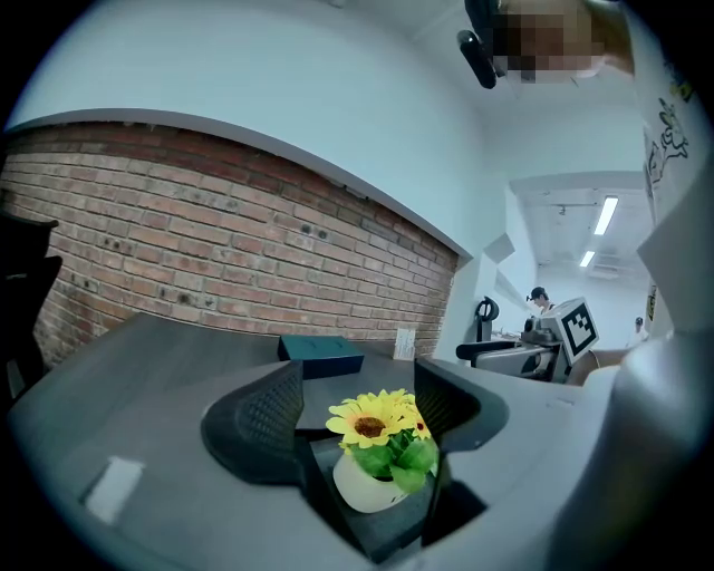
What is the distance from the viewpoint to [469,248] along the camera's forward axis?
3.349ft

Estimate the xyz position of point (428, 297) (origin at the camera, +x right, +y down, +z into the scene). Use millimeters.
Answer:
(460, 104, 1056)

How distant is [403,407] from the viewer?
0.17m

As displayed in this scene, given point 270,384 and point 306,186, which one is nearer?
point 270,384

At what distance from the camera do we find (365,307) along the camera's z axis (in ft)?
2.63

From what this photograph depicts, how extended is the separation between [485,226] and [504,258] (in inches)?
15.76

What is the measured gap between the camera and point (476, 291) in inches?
41.15

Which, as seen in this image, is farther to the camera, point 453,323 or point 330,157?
point 453,323

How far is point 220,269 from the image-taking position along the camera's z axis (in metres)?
0.48

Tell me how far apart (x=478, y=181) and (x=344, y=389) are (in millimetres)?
1575

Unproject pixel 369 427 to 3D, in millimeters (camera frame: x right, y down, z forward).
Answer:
(12, 167, 156)

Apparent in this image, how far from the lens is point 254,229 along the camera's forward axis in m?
0.52

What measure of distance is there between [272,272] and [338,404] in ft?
1.57

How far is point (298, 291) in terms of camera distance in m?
0.63

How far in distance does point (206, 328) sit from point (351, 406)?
59.6 centimetres

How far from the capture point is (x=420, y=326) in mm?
1049

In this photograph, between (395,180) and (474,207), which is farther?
(474,207)

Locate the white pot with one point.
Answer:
(360, 482)
